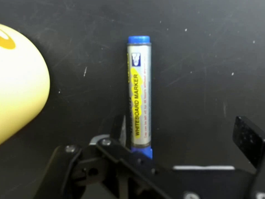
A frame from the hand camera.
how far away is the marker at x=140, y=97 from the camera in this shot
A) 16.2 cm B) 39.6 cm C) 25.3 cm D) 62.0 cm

A

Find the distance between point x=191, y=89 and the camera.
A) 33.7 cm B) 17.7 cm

B

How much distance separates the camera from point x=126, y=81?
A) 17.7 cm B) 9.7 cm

A

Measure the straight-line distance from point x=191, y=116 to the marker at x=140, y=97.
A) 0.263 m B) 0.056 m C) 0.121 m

B

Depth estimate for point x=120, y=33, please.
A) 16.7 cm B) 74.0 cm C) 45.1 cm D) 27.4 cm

A

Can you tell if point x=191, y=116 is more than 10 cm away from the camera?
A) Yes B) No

A

